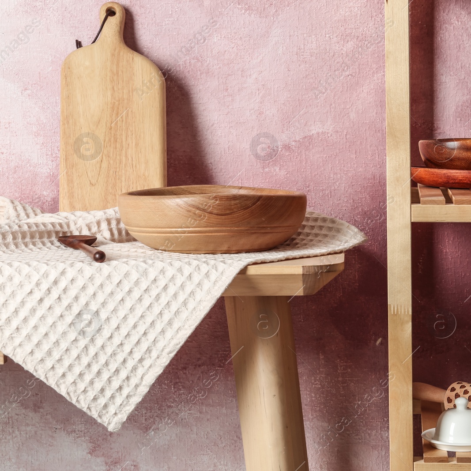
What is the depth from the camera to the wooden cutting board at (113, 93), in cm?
252.5
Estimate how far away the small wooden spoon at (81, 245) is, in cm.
229.1
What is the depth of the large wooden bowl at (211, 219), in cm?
222.5
